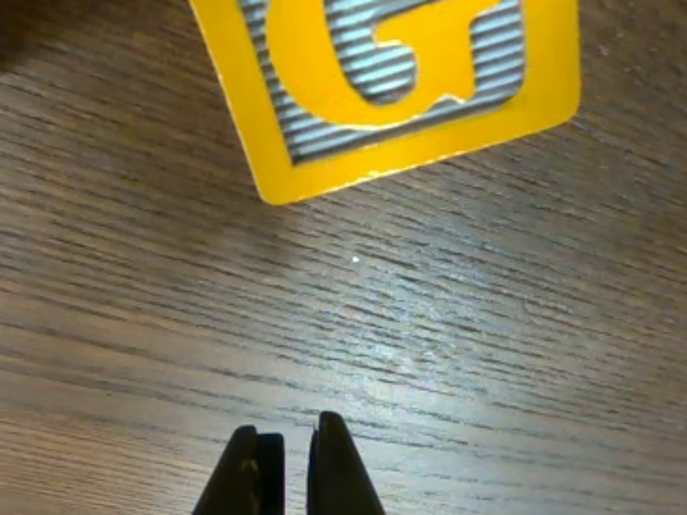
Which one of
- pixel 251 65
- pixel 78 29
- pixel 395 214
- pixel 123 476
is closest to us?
pixel 251 65

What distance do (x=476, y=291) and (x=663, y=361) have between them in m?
0.047

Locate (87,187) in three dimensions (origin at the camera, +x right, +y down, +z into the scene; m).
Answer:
(-0.039, -0.011, 0.090)

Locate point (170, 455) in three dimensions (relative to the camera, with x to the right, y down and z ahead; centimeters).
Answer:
(-3.8, 4.3, 13.1)

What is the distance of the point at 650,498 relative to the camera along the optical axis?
164 millimetres

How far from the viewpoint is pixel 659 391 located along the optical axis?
0.451ft

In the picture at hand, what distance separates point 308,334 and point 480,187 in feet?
0.132

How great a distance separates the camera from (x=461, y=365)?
0.124m

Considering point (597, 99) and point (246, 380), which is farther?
point (246, 380)

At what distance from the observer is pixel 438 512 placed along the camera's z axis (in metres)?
0.156

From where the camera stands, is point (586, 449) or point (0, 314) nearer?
point (0, 314)

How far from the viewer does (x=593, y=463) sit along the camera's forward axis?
0.151 meters

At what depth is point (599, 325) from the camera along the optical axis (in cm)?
12.3

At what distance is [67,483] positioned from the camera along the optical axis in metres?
0.133

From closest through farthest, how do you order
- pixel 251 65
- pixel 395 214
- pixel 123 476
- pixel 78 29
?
pixel 251 65 < pixel 78 29 < pixel 395 214 < pixel 123 476

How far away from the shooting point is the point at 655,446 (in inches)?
5.89

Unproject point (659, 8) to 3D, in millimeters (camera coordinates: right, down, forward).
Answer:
(42, -34, 87)

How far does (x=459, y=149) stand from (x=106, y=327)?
75 millimetres

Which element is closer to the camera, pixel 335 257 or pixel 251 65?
pixel 251 65

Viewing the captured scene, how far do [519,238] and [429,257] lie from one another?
0.015m

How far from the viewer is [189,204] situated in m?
0.094

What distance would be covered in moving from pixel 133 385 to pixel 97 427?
0.050ft

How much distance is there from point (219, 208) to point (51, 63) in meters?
0.032
